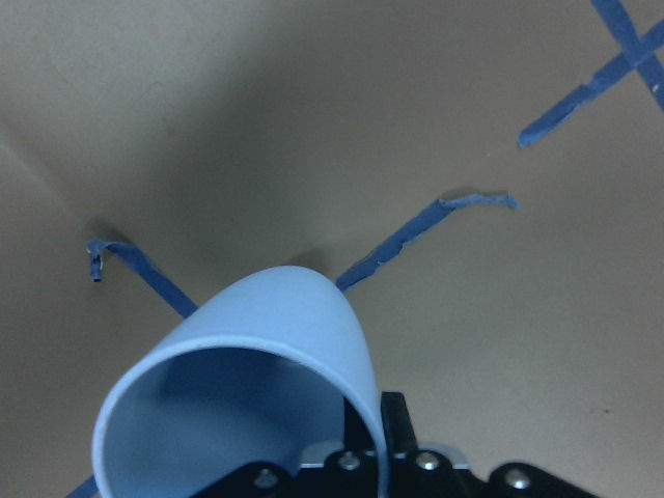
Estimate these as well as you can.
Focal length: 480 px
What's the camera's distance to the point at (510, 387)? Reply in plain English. The point at (510, 387) lies at roughly 25.9 cm from the camera.
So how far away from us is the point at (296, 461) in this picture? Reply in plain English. The z-distance from the camera to the point at (296, 461) is 18.0 cm.
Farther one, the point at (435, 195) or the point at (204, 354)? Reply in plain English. Of the point at (435, 195) and the point at (204, 354), the more remote from the camera is the point at (435, 195).
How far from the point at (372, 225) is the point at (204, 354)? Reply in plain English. The point at (204, 354) and the point at (372, 225) are 9.7 cm apart.
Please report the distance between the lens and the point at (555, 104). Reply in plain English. From where the picture was taken, the point at (555, 104) is about 21.7 cm away.
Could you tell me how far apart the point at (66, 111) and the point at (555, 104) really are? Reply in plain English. The distance from the point at (66, 111) to the point at (555, 104) is 22.0 cm.
